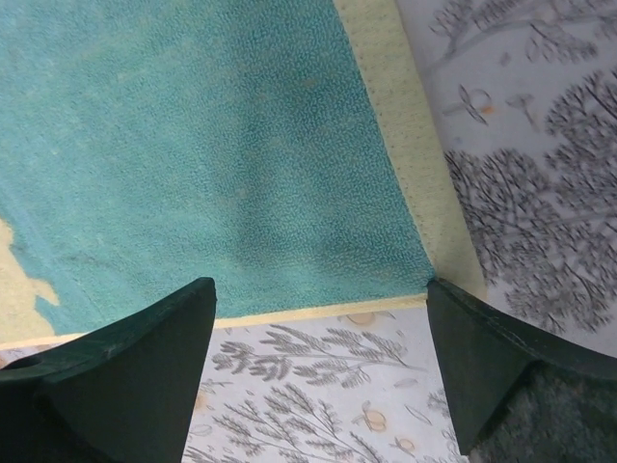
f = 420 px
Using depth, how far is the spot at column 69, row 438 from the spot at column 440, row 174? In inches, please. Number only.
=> 4.5
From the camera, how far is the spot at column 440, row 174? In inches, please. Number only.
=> 5.2
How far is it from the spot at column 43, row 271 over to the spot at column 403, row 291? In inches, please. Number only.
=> 8.2
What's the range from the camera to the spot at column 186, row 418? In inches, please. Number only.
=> 4.7
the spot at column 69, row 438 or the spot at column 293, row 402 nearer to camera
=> spot at column 69, row 438
